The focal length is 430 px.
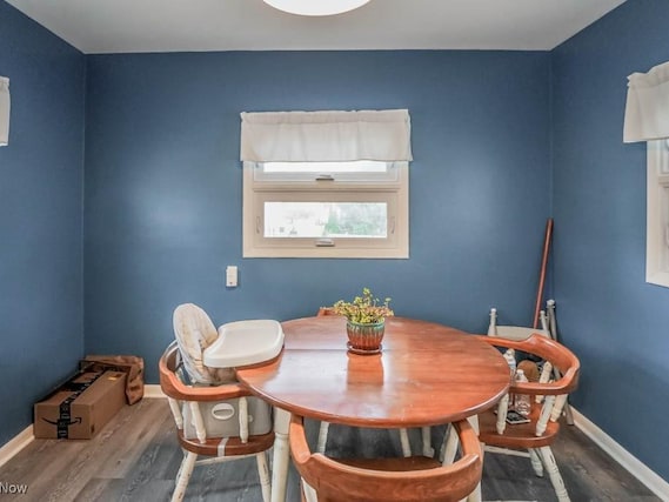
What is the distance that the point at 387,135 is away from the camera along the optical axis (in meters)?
2.86

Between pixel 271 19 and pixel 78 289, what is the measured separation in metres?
2.22

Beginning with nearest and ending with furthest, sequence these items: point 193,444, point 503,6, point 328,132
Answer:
point 193,444 < point 503,6 < point 328,132

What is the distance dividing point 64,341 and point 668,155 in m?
3.67

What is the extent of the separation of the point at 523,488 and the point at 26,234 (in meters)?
3.01

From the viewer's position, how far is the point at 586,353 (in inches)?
103

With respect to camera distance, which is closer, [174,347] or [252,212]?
[174,347]

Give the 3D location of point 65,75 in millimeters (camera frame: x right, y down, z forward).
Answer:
(-1771, -1153, 2816)

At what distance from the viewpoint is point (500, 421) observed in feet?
5.73

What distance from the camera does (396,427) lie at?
51.9 inches

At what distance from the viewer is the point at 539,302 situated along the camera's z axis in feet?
9.51

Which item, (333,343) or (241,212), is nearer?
(333,343)

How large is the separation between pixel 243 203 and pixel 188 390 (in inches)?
62.6

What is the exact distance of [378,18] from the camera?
2.47 metres

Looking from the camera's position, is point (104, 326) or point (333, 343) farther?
point (104, 326)

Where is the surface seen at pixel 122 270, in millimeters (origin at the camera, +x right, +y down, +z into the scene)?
(-1508, 142, 3048)

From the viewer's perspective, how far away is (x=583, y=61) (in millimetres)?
2589

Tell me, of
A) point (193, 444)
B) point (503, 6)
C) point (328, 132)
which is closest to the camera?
point (193, 444)

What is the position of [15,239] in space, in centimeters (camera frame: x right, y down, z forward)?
(-179, -7, 241)

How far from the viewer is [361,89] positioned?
116 inches

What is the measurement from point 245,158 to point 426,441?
207 cm

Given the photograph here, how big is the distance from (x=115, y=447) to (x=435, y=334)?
6.22ft

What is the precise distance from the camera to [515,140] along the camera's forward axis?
2.94m
